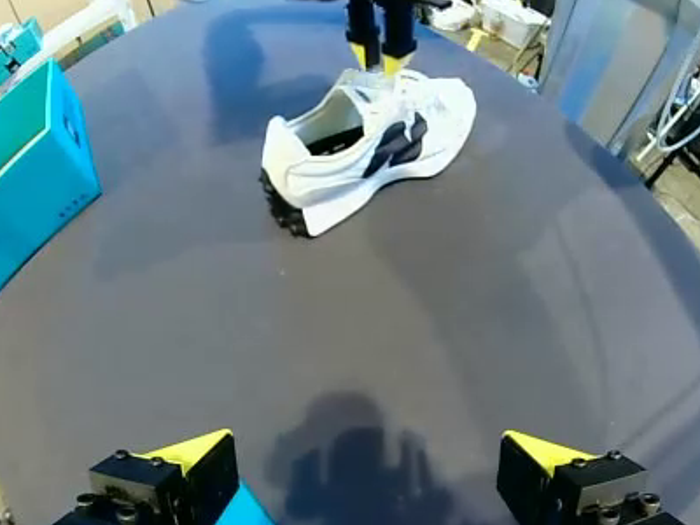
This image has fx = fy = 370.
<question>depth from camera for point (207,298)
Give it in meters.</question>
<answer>0.356 m from the camera.</answer>
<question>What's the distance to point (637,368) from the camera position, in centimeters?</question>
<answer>30.1 cm from the camera.</answer>
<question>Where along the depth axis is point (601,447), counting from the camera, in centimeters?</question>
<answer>Approximately 26.6 cm.</answer>
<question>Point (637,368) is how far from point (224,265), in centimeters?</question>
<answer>They're about 46.2 cm apart.</answer>
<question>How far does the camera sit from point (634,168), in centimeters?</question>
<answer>It's about 145.6 cm away.</answer>
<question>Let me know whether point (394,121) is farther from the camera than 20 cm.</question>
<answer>yes</answer>
